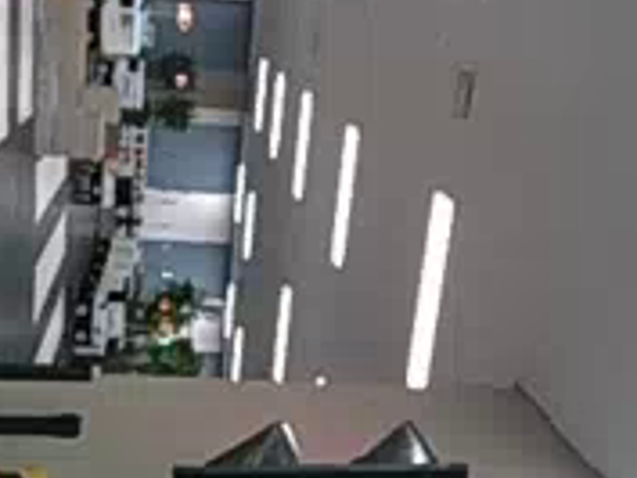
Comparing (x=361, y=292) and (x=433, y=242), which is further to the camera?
(x=361, y=292)

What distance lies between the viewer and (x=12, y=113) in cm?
538.2

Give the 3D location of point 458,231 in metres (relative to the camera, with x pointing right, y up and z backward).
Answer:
(0.752, 0.043, -4.275)

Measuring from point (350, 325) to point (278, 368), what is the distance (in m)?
3.037

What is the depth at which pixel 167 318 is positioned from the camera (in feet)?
35.580

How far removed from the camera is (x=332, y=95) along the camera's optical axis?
7627 mm

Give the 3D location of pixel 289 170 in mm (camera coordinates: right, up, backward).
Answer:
(-366, 850, -9600)

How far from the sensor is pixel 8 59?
5081 millimetres

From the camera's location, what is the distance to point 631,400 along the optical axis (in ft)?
8.909

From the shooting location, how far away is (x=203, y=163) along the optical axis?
459.22 inches

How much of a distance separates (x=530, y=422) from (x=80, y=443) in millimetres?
1754

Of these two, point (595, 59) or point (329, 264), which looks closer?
point (595, 59)

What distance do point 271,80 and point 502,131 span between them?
25.192 feet

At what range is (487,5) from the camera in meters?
4.059

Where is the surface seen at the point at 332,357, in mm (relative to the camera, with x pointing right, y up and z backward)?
(115, -1034, -6910)

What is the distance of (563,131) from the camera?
323.3cm

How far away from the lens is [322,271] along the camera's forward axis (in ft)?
25.044

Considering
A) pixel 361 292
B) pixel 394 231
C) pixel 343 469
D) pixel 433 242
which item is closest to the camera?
pixel 343 469

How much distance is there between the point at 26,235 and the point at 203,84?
5.727m

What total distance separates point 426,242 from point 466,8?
4.540 feet

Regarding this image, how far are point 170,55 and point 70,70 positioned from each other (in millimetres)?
4344

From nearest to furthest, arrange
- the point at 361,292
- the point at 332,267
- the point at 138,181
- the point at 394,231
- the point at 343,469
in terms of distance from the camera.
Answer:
the point at 343,469 < the point at 394,231 < the point at 361,292 < the point at 332,267 < the point at 138,181

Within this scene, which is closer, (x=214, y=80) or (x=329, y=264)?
(x=329, y=264)
